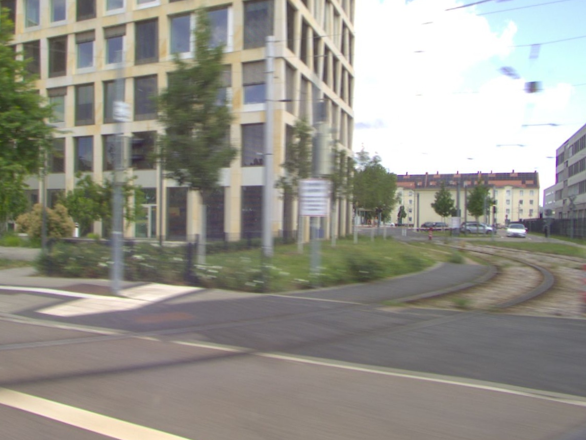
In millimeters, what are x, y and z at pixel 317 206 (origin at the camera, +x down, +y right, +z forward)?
(-289, 516, 11213)

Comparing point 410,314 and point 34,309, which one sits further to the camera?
point 410,314

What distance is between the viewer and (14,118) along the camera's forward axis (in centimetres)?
1486

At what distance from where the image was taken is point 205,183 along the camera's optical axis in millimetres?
12970

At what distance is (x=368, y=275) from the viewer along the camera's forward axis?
41.3ft

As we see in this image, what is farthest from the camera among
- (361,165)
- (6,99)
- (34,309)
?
(361,165)

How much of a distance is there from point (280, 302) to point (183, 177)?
555cm

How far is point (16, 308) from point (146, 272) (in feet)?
12.7

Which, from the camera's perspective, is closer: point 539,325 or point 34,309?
point 34,309

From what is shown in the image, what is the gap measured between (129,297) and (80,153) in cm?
3072

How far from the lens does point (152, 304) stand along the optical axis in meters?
7.89

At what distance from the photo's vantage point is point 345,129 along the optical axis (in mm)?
46097

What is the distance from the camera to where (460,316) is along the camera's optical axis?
836 cm

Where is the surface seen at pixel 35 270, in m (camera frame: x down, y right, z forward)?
(1.25, -6.63, 12.19)

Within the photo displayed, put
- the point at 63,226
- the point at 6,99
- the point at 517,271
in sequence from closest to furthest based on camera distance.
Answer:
the point at 6,99 < the point at 517,271 < the point at 63,226

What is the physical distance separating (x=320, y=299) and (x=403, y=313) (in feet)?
5.20

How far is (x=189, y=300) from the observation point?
27.1ft

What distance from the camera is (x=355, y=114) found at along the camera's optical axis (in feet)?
161

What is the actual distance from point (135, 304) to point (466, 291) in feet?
24.8

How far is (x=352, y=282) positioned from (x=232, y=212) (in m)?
20.2

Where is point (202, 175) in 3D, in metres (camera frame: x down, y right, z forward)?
(-1.04, -2.23, 12.11)

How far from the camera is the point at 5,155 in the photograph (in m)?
14.6
